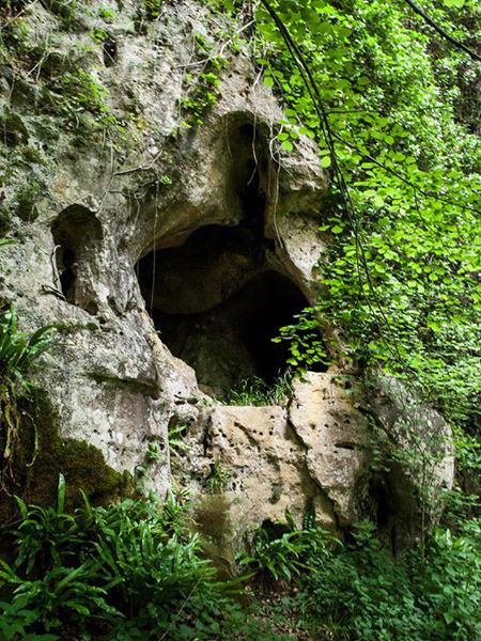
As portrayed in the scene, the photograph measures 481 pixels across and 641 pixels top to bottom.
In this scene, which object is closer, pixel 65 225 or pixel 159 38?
pixel 65 225

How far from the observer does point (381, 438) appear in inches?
233

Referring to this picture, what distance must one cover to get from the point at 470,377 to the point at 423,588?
244 centimetres

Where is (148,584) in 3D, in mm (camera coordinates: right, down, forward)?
(-677, 1936, 3486)

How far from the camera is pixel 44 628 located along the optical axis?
10.2 feet

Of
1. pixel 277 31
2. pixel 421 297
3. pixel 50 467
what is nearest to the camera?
pixel 277 31

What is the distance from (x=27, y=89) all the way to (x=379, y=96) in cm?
544

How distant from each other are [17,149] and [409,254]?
165 inches

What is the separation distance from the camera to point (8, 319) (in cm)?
374

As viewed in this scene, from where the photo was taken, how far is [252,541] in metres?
5.16

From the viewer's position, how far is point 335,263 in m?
6.18

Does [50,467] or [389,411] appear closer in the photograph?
[50,467]

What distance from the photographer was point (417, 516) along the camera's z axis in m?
5.88

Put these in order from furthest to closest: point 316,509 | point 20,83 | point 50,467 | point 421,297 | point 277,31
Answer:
point 421,297
point 316,509
point 20,83
point 50,467
point 277,31

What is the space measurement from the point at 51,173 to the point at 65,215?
0.40m

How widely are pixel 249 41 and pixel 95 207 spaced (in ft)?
12.7

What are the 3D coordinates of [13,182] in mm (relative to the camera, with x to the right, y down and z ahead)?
(-2056, -1253, 4312)

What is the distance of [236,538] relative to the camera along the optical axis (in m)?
4.95

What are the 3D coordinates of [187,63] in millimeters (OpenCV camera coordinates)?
(-660, -3208, 5945)

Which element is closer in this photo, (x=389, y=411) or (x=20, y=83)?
(x=20, y=83)

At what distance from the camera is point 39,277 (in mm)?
4230

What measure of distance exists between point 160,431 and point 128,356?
3.08 feet

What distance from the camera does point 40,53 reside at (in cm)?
483
